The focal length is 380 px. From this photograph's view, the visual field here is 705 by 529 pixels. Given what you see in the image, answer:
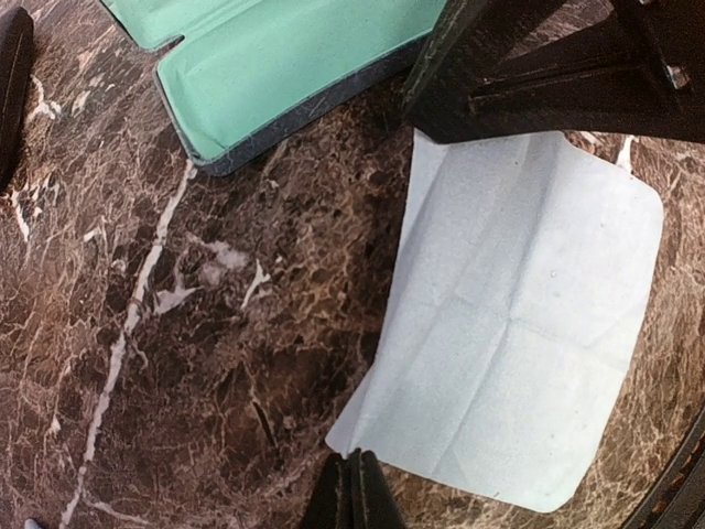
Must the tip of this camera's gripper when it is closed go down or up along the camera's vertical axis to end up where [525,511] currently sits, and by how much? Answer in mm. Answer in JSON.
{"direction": "down", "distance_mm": 36}

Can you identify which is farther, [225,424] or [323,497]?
[225,424]

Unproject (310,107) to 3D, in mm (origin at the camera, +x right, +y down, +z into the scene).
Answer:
(-12, -56, 126)

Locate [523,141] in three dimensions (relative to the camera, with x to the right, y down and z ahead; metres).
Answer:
(0.067, -0.046, 0.125)

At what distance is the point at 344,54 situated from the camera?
139mm

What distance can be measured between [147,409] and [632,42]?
19.7 centimetres

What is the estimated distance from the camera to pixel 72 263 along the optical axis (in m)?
0.14

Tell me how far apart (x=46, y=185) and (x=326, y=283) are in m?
0.16

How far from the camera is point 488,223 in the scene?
12.2 cm

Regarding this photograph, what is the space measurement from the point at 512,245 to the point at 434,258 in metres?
0.03

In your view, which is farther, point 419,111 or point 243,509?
point 243,509

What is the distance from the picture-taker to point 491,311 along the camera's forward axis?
12.0cm

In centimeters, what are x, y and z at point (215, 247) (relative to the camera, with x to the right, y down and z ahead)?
(-4.8, -0.7, 13.6)

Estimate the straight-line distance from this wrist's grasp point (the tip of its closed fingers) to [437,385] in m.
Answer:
0.04

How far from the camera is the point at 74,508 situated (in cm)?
12.7

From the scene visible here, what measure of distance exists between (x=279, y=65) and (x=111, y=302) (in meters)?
0.12

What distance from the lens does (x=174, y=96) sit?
0.443 ft

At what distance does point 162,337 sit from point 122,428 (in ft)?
0.15

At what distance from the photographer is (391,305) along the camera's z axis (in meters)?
0.12

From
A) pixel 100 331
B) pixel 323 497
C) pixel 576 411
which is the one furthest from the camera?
pixel 100 331

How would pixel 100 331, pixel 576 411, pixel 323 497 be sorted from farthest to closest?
pixel 100 331
pixel 576 411
pixel 323 497

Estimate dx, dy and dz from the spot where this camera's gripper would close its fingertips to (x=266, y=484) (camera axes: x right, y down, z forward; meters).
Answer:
(-0.031, 0.026, 0.028)

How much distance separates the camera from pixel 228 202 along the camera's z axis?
0.14 metres

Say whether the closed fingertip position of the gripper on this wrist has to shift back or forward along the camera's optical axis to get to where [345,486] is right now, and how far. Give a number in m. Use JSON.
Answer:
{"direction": "back", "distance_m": 0.017}

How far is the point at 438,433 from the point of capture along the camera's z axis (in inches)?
4.58

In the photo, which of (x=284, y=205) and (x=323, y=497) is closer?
(x=323, y=497)

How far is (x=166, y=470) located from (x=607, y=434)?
17.2cm
